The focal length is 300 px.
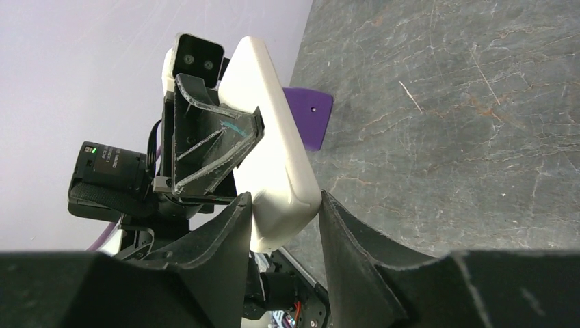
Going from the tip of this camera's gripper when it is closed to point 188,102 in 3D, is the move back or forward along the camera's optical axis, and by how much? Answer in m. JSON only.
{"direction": "forward", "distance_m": 0.080}

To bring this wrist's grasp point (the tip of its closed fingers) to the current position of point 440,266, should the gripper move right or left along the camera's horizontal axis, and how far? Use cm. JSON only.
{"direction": "right", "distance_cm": 2.1}

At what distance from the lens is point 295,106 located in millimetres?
518

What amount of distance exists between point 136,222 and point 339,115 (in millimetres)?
362

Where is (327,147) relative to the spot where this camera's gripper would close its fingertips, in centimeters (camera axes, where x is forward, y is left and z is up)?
(38.2, -7.2, 4.7)

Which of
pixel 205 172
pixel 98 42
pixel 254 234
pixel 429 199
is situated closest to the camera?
pixel 254 234

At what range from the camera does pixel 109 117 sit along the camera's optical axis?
60.6 cm

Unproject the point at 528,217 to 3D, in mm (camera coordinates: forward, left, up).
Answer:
(258, -212, -47)

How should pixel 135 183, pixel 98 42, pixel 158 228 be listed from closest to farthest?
1. pixel 135 183
2. pixel 158 228
3. pixel 98 42

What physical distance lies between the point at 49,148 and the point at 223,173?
1.903 ft

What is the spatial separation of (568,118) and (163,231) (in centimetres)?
39.2

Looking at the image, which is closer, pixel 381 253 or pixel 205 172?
pixel 381 253

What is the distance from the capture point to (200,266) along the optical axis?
61mm

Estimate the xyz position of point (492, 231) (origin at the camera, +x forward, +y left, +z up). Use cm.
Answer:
(28.0, -19.5, -6.4)

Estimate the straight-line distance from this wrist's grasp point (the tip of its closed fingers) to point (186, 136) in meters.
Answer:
0.105

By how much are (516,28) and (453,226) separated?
0.213m

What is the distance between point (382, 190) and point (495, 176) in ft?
0.464

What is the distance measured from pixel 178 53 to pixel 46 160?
1.642ft

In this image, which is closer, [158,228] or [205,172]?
[205,172]

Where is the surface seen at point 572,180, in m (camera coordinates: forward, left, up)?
(0.239, -0.231, -0.013)

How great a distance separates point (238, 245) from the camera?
0.335 feet

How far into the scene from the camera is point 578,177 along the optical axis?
236 millimetres

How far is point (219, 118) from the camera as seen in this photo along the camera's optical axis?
19.1 cm

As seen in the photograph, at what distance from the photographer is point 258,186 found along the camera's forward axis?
151 mm

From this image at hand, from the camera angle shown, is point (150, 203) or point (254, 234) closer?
point (254, 234)

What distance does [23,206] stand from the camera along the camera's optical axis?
574mm

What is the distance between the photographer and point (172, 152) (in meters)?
0.212
